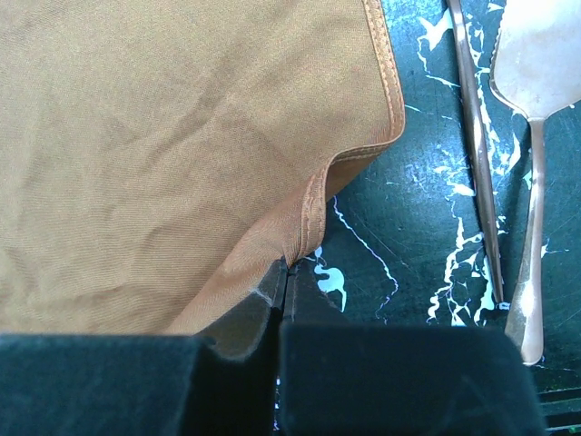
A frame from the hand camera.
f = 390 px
Please report the distance between the lens and pixel (265,96).
Roughly 195 millimetres.
Please report the distance between the lens and pixel (220,53).
Roughly 192 millimetres.
Please report the distance between the lens and pixel (239,246).
Roughly 222 millimetres.
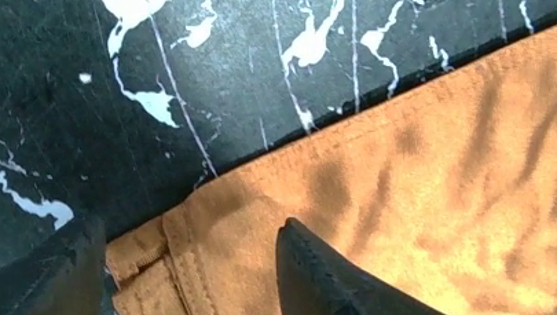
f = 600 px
Please report the distance between the lens and pixel (224,101).
Roughly 150 millimetres.
Please report the distance between the lens and pixel (278,139).
Roughly 162 millimetres.
Please report the distance between the lens and pixel (4,245).
Roughly 143 millimetres.
